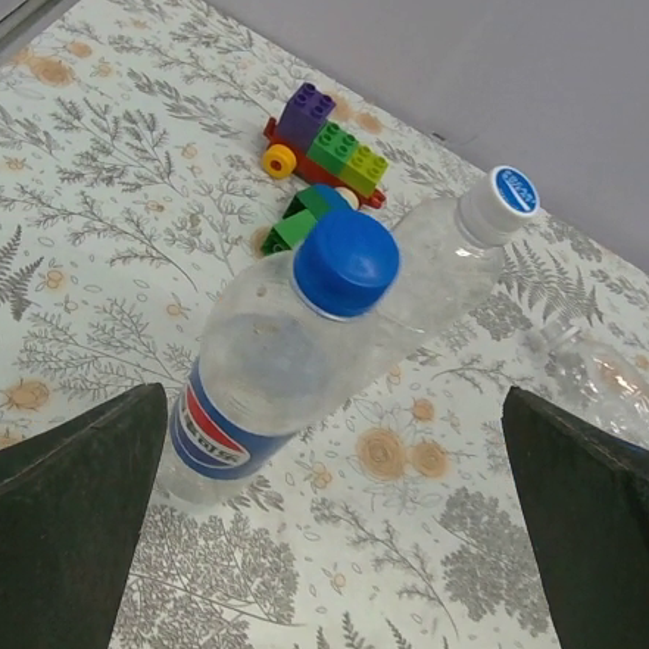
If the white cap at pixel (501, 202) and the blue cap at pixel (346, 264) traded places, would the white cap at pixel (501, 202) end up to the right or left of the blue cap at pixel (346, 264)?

Left

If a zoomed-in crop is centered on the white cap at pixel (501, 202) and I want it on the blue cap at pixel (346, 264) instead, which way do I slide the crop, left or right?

Left

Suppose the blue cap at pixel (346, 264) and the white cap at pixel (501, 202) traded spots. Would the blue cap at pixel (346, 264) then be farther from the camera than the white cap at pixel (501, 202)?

Yes

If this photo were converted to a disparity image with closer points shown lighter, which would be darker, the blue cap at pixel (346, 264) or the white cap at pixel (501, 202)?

The white cap

